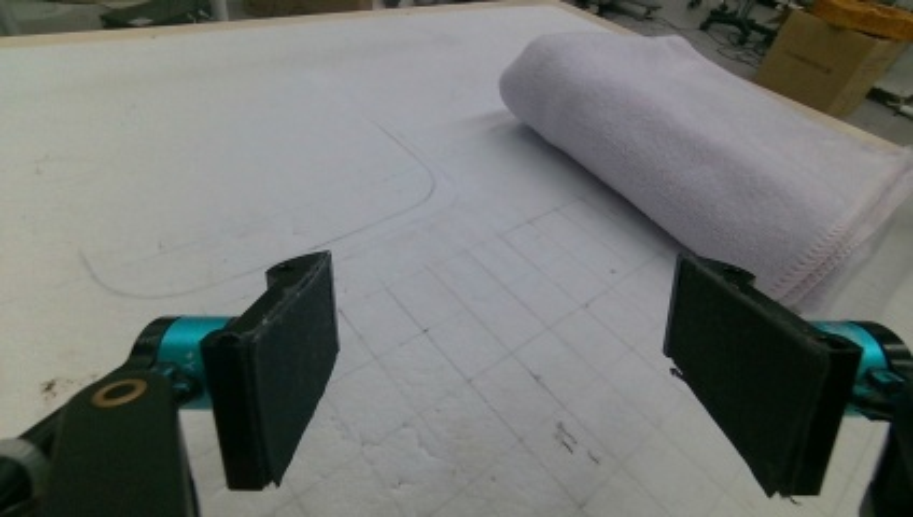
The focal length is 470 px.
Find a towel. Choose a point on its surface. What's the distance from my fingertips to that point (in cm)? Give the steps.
Where the fingertips would meet: pixel (499, 284), depth ≈ 11.2 cm
Towel: pixel (698, 162), depth ≈ 20.1 cm
Forward = object depth - fingertip depth = 20.1 - 11.2 = 8.9 cm
Right of the fingertips ≈ 9.5 cm
Down from the fingertips ≈ -4.7 cm
Straight-line distance = sqrt(forward^2 + right^2 + down^2) = sqrt(8.9^2 + 9.5^2 + (-4.7)^2) = 13.8 cm
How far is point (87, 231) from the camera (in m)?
0.169
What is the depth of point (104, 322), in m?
0.142
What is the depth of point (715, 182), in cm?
19.6
